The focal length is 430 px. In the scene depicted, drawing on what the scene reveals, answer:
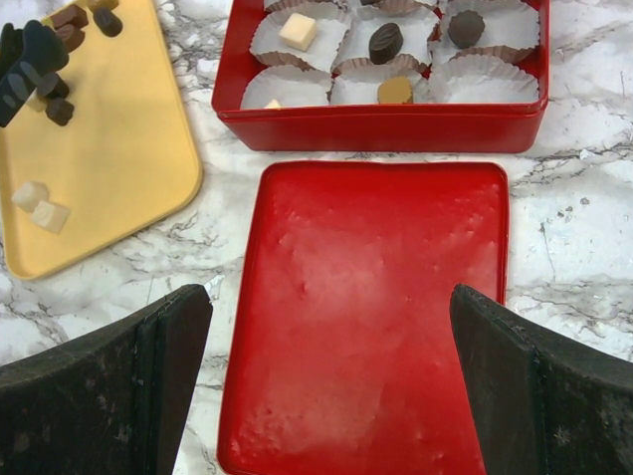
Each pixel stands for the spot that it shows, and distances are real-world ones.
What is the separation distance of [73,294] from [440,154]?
358mm

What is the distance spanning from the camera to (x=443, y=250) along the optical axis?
1.050ft

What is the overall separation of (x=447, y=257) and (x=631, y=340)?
13.1 cm

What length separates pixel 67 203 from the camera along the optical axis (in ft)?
1.471

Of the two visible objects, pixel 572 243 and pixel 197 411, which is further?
pixel 197 411

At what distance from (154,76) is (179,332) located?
405 mm

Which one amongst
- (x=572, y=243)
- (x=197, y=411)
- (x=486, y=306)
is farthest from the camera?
(x=197, y=411)

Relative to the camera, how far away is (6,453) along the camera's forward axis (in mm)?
64

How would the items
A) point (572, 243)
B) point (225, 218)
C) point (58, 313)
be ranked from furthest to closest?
point (58, 313)
point (225, 218)
point (572, 243)

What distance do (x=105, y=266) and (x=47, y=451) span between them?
37.7 cm

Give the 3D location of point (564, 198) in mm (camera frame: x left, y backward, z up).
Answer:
(-182, -304, 28)

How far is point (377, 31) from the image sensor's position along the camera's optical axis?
0.373 metres

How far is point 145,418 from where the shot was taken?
0.105 meters

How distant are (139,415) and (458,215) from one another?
0.897ft

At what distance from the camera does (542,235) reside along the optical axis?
303 millimetres

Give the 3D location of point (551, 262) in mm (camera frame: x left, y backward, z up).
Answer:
(-168, -296, -18)

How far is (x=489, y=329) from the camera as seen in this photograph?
0.105m

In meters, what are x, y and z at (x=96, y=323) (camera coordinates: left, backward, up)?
(0.200, -0.403, -0.078)

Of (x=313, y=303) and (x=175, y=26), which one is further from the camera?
(x=175, y=26)

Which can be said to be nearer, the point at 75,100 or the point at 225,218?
the point at 225,218

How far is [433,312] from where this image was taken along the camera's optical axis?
1.021 ft

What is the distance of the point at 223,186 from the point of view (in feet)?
1.306

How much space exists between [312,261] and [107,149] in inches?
10.04
